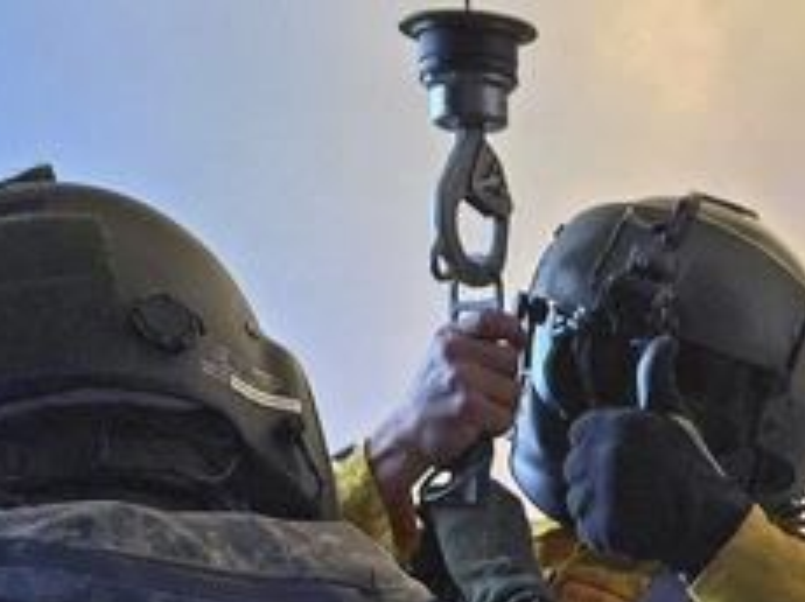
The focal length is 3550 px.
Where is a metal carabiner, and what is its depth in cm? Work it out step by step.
Location: (477, 197)
Opposite edges: (453, 309), (474, 131)
Span in the image = sqrt((474 - 453)^2 + (309 - 131)^2) = 179 px
Actual span: about 14.2 cm
Distance = focal length * actual span / span in the image = 3550 * 14.2 / 179 = 281.6 cm
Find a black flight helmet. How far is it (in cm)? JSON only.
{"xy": [43, 365], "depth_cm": 227.7}
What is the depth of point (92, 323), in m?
2.298
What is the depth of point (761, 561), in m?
2.615
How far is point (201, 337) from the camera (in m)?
2.342
